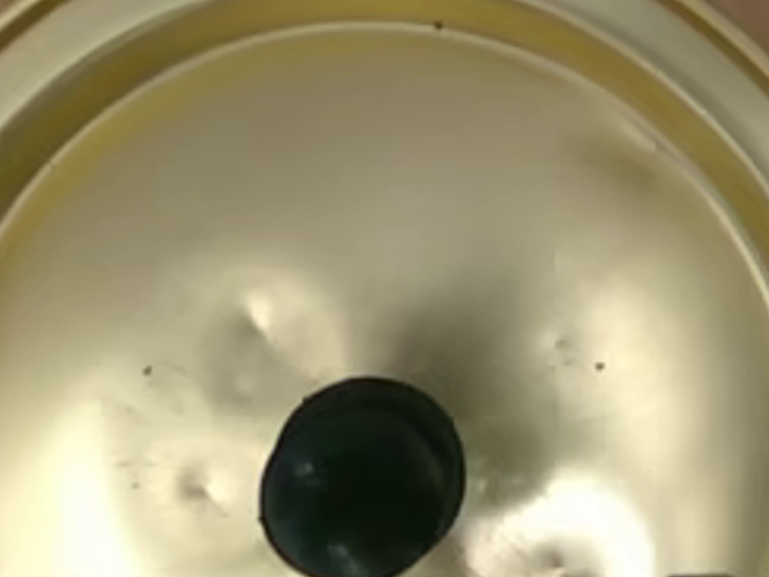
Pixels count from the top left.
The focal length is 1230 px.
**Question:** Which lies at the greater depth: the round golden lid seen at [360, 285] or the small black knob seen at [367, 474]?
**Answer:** round golden lid

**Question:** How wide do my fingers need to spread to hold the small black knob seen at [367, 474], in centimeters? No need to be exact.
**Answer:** 3

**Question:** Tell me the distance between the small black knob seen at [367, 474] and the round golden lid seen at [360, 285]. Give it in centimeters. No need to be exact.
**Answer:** 4

